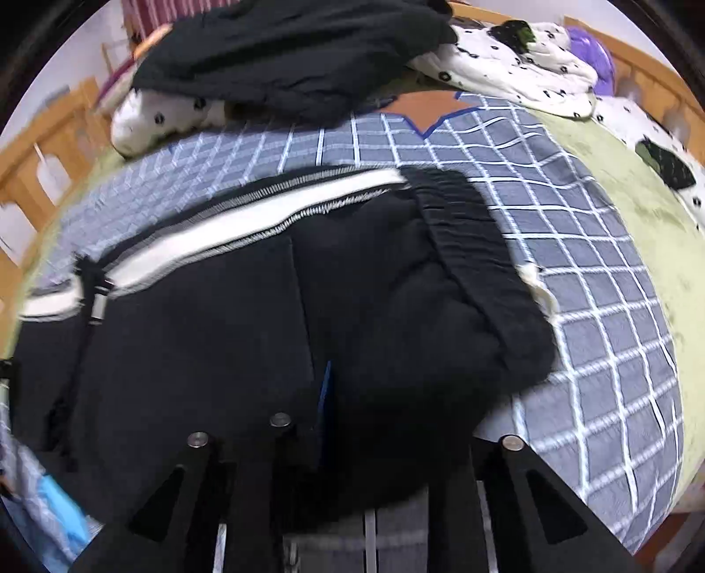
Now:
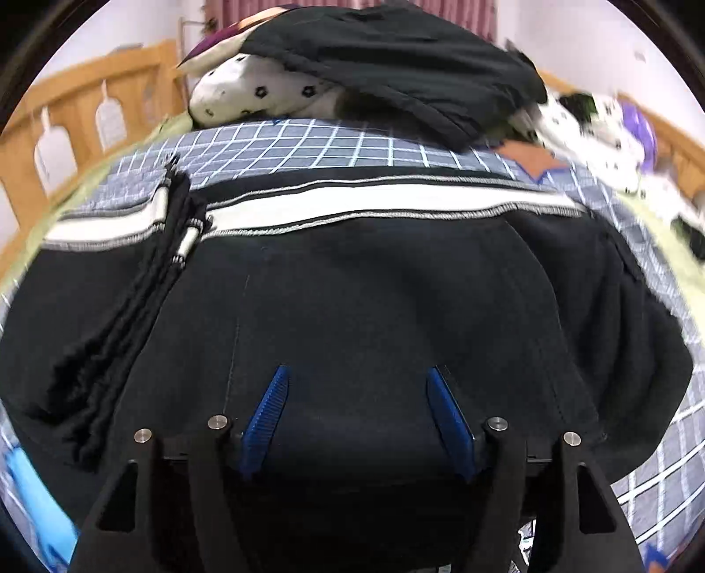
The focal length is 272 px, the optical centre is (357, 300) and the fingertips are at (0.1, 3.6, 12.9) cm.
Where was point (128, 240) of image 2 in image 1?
[70, 313]
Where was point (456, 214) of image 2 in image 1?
[246, 240]
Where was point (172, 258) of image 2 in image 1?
[90, 323]
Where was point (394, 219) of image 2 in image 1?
[198, 262]
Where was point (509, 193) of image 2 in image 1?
[307, 194]
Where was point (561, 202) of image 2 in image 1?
[366, 184]
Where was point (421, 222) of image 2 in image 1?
[219, 258]
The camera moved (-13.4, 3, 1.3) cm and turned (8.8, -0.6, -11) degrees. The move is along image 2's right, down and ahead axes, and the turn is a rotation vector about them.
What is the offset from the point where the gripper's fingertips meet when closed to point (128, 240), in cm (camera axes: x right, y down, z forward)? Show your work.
Match in image 1: (70, 313)
Lens distortion: too large to triangulate
Depth ≈ 14.7 cm
Right of the camera ≈ -17.3 cm
Down from the camera ≈ -4.5 cm
Offset = (right, down, depth) − fingertips = (-17.3, -4.5, 14.7) − (0.1, 3.6, 12.9) = (-17.4, -8.1, 1.8) cm
Between the fingers? no
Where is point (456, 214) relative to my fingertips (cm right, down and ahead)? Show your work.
Match in image 1: (246, 240)
Lens distortion: too large to triangulate
Depth ≈ 16.3 cm
Right of the camera ≈ 6.5 cm
Down from the camera ≈ -5.6 cm
Offset = (right, down, depth) − fingertips = (6.5, -5.6, 16.3) − (0.1, 3.6, 12.9) = (6.4, -9.2, 3.4) cm
Between the fingers? no
